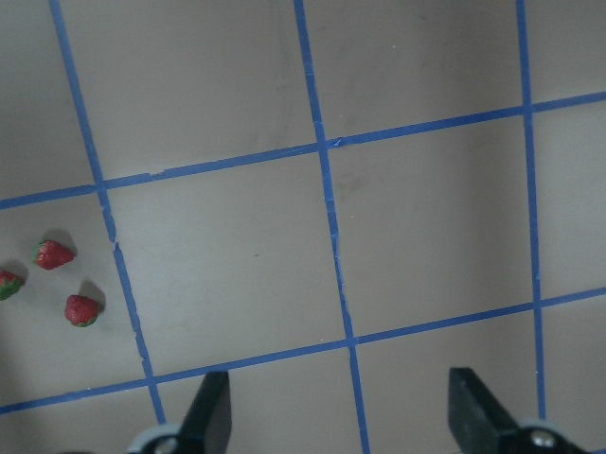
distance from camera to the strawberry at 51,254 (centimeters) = 46
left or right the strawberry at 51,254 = left
